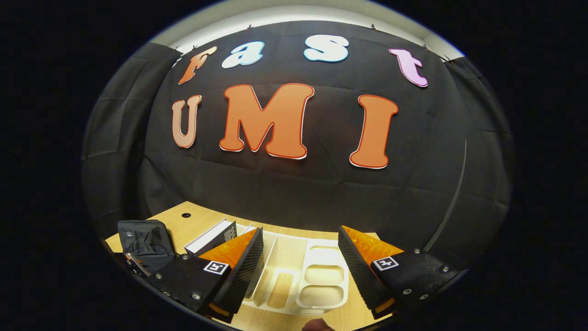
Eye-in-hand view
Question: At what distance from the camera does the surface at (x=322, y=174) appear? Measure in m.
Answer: Depth: 0.522 meters.

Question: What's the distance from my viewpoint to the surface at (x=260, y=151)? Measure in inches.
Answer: It's roughly 21.1 inches from the lens.

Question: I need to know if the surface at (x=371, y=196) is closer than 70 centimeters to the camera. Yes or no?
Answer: yes

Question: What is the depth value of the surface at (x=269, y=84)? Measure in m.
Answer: 0.454 meters from the camera.

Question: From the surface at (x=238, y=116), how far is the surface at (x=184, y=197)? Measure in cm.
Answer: Roughly 67.6 centimeters.

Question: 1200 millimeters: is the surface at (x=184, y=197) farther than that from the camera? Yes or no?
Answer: no

